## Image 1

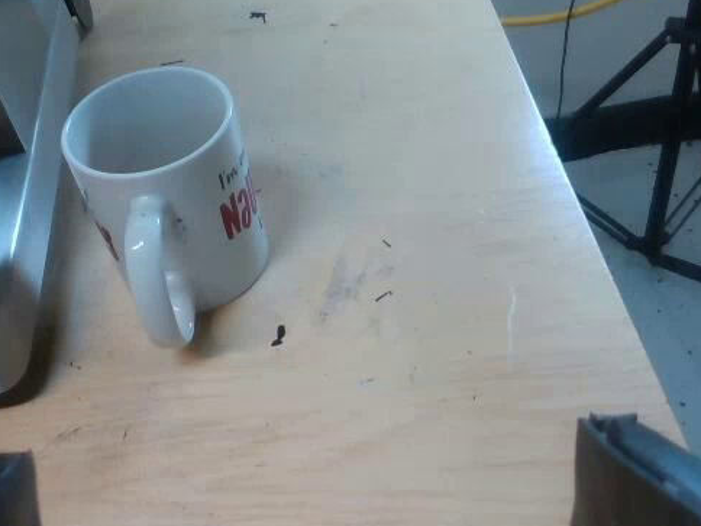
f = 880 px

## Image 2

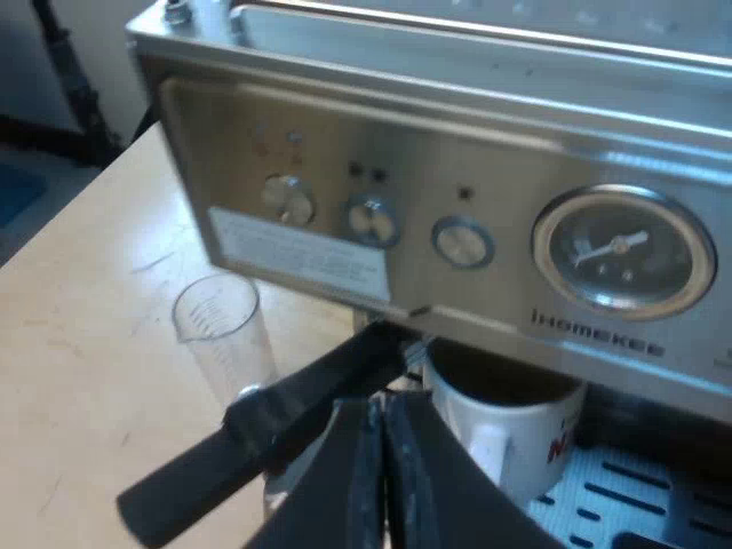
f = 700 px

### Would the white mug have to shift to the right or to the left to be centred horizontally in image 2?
Left

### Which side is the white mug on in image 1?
Left

